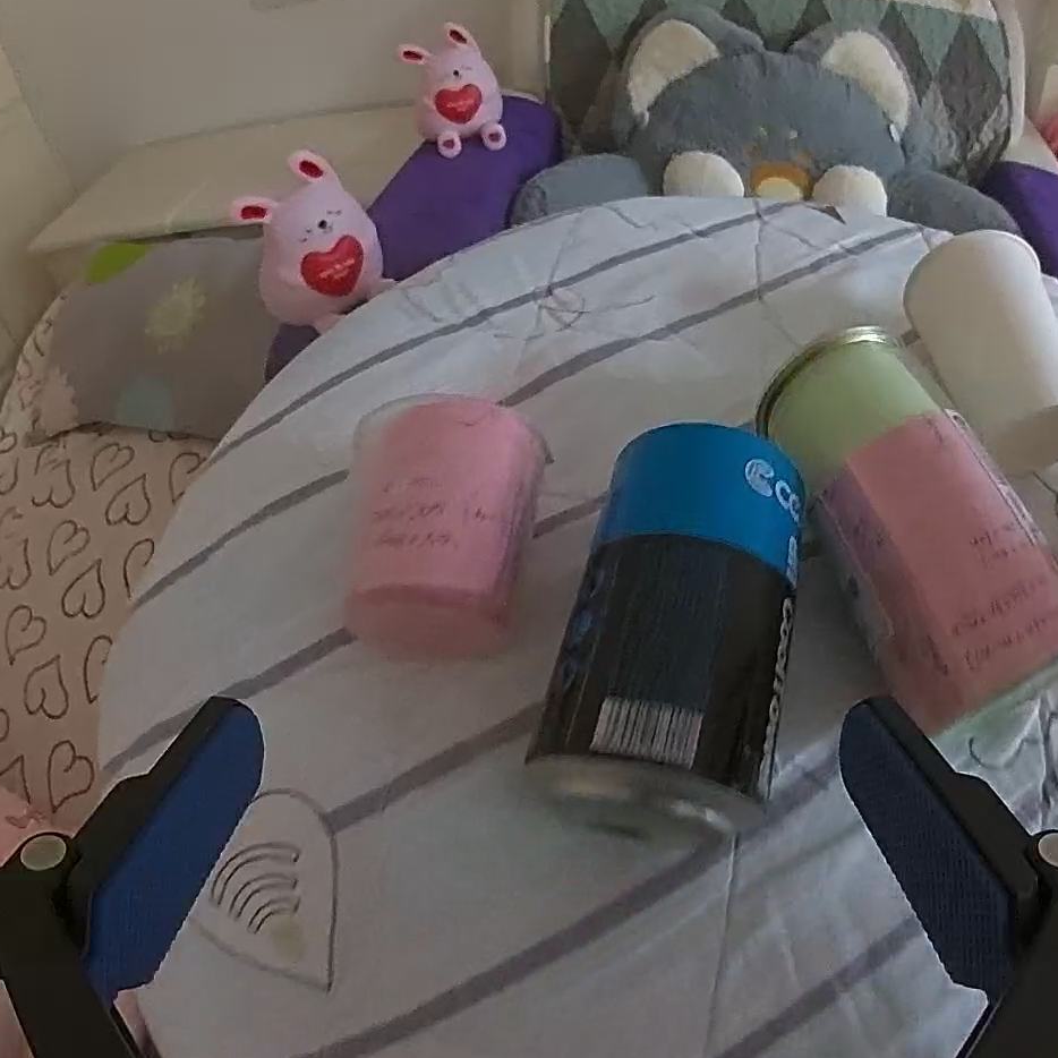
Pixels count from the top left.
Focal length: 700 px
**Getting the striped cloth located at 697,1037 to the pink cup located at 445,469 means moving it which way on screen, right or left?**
left

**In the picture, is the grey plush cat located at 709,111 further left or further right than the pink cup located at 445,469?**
right

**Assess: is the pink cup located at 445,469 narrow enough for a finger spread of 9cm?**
yes

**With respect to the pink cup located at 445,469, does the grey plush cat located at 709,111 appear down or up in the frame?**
up

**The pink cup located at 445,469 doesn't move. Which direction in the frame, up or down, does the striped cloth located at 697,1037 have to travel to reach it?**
up

